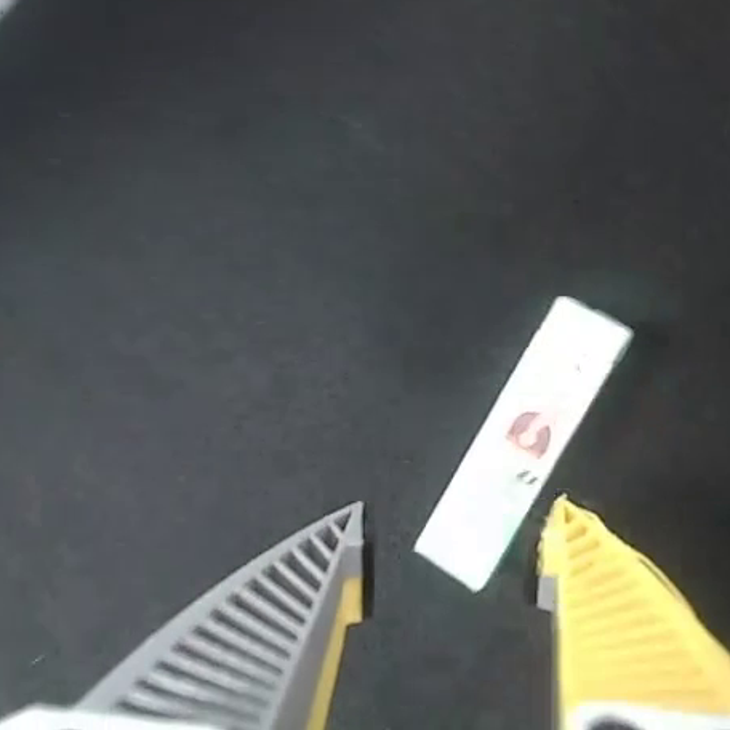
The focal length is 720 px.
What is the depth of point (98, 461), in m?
0.198
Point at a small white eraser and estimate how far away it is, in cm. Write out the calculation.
Pixel: (577, 346)
Opposite edges: (443, 570), (597, 312)
Size in pixels = √((597 − 443)² + (570 − 312)²) = 300 px
Physical size ≈ 6.9 cm
Distance from the camera = focal length × physical size / size in pixels = 720 × 6.9 / 300 = 16.6 cm
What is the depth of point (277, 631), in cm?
9.2
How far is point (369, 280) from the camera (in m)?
0.173
